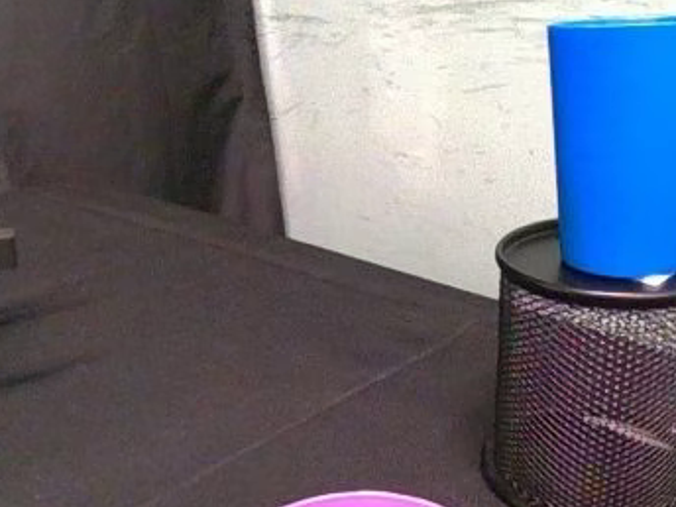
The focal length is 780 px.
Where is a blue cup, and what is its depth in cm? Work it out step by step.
Position in the image: (643, 83)
Opposite edges: (650, 18), (650, 276)
Apparent span = 276 - 18 = 258 px
Actual span ≈ 8.4 cm
Distance from the camera = focal length · actual span / apparent span = 780 · 8.4 / 258 = 25.4 cm
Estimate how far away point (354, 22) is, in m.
0.888
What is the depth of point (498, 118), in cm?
77.9
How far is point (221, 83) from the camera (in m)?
0.993
